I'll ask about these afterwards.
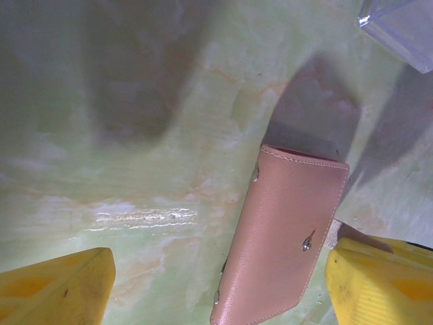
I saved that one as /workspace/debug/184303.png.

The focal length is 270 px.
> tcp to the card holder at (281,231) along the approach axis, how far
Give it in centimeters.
approximately 3.9 centimeters
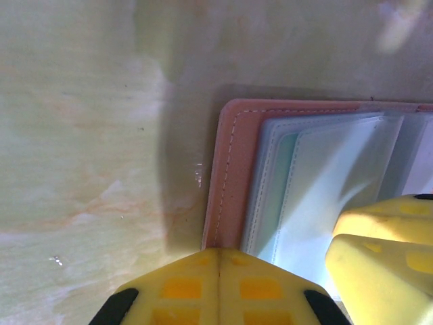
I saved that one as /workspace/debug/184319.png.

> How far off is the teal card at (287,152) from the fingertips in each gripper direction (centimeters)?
2.2 centimeters right, 3.3 centimeters up and 0.9 centimeters forward
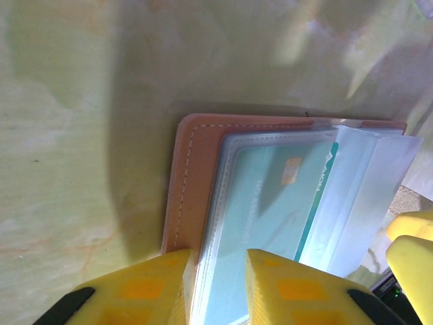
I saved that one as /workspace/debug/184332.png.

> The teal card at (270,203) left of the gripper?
nope
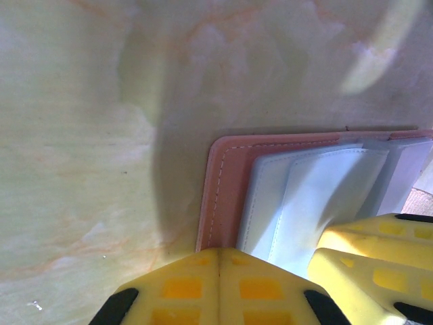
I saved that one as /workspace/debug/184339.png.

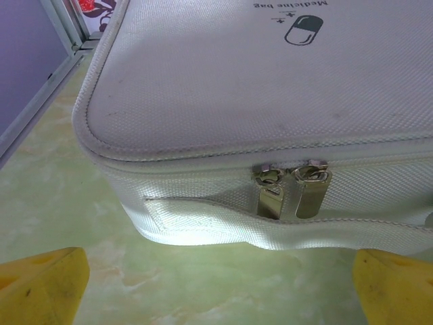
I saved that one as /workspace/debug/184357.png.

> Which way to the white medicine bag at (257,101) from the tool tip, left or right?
right
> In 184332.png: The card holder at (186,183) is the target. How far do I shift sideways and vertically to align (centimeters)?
1.0 centimeters left and 2.9 centimeters up
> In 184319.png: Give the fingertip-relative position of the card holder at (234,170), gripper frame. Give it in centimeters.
0.4 centimeters right, 3.1 centimeters up and 0.2 centimeters forward
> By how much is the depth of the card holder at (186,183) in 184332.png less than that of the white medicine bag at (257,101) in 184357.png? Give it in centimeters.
3.5 centimeters
